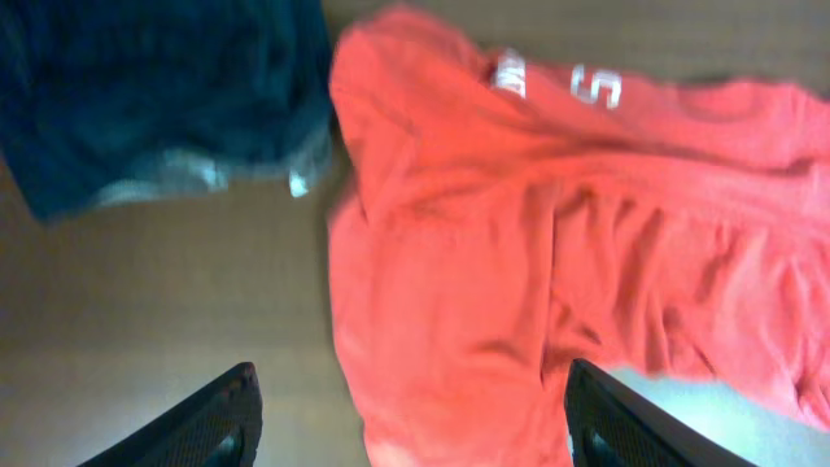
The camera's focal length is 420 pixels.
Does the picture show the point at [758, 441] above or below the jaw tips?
In the picture, the point at [758, 441] is below the jaw tips.
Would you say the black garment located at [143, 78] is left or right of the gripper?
It's left for the black garment located at [143, 78].
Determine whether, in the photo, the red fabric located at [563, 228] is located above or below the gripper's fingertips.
In the photo, the red fabric located at [563, 228] is above the gripper's fingertips.
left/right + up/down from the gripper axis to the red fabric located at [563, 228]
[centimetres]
The gripper should go 15.0 cm right and 11.1 cm down.
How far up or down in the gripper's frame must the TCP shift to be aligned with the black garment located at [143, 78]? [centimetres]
Move 3.7 cm up.
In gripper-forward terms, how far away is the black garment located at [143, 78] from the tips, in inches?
Around 11.4 in to go.
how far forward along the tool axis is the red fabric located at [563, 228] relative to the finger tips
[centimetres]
Roughly 31.6 cm.
